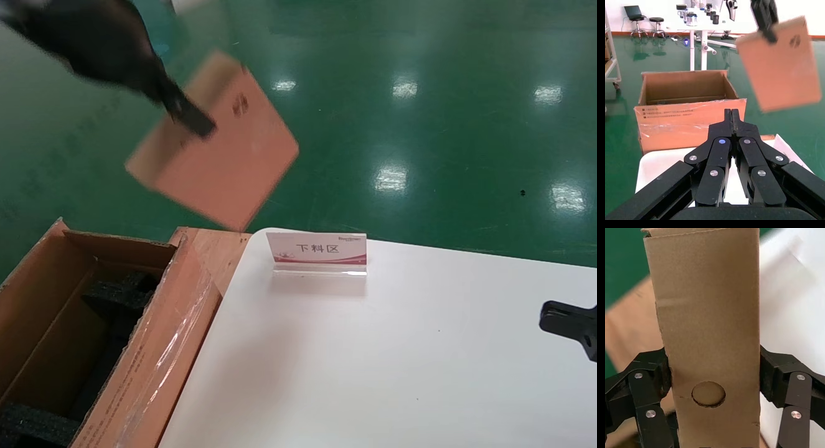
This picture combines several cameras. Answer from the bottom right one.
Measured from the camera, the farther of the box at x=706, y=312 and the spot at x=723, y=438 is the spot at x=723, y=438.
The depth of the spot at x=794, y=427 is 9.0 centimetres.
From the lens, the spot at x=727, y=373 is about 14.1 centimetres away.
